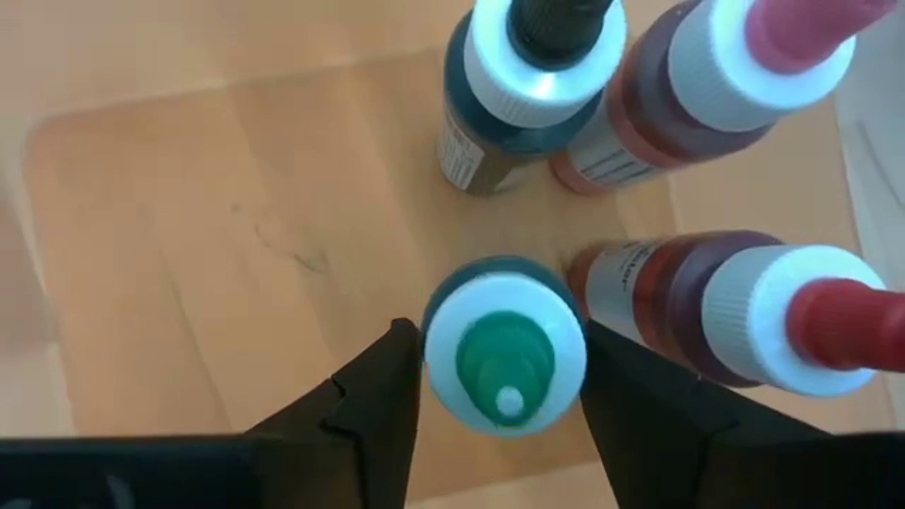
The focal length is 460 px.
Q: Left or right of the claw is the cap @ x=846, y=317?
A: right
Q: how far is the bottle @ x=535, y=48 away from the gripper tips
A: 63 mm
